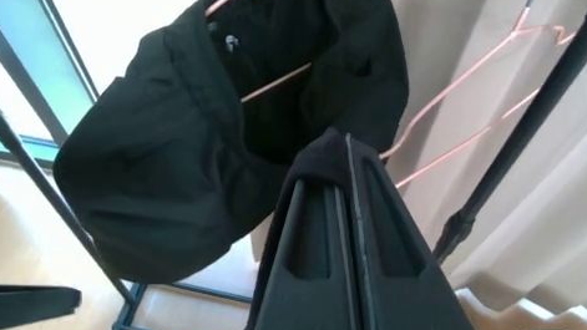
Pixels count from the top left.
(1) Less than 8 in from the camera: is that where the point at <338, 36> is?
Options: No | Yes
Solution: No
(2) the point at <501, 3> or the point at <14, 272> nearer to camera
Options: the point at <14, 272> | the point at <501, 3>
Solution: the point at <501, 3>
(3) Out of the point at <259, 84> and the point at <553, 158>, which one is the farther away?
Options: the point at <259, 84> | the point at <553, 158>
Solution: the point at <553, 158>
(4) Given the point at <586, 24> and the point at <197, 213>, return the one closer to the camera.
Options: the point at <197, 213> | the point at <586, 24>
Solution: the point at <586, 24>
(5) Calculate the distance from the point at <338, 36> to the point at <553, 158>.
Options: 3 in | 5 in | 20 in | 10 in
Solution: 20 in
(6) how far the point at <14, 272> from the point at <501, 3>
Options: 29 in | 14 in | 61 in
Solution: 61 in
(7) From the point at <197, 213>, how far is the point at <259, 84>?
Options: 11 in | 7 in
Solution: 7 in
